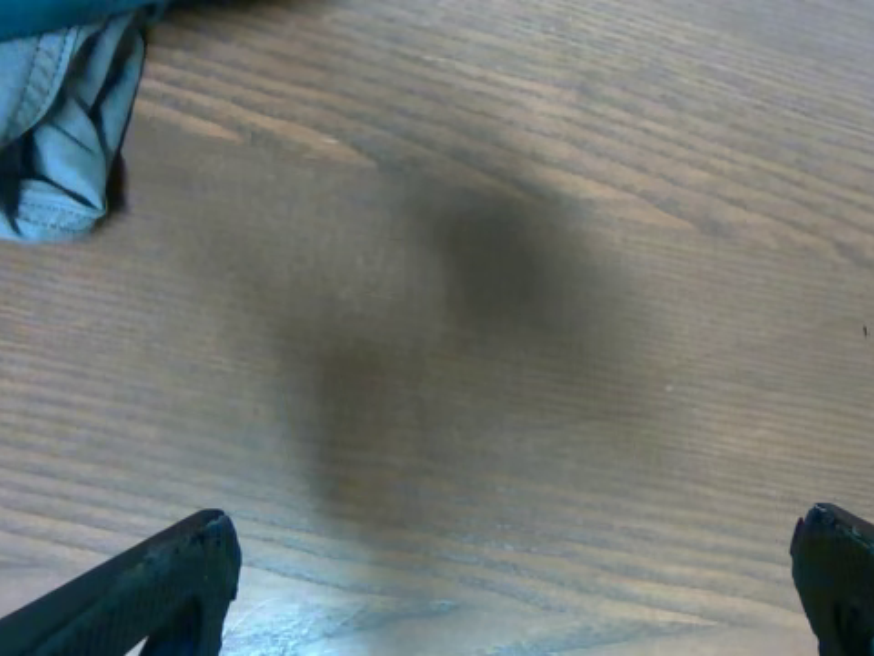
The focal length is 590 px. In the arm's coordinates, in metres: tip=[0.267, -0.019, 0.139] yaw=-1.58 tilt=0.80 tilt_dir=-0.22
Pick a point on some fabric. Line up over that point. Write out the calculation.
Fabric: pixel (33, 92)
Spot straight below the gripper: (433, 530)
Offset right in the image ~ -0.155 m
Offset up in the image ~ 0.149 m
Image right, in the arm's axes = (cos(yaw), sin(yaw)) = (cos(-1.58), sin(-1.58)) = (-0.009, -1.000)
Image up, in the arm's axes = (-sin(yaw), cos(yaw)) = (1.000, -0.009)
Move = offset right * image right + offset up * image up = -0.155 * (-0.009, -1.000) + 0.149 * (1.000, -0.009) = (0.150, 0.154) m
Goal = tip + move = (0.267, -0.019) + (0.150, 0.154) = (0.417, 0.135) m
Distance to move = sqrt(0.150**2 + 0.154**2) = 0.215 m
Already lined up (within 0.02 m)? 0.215 >= 0.02, so no
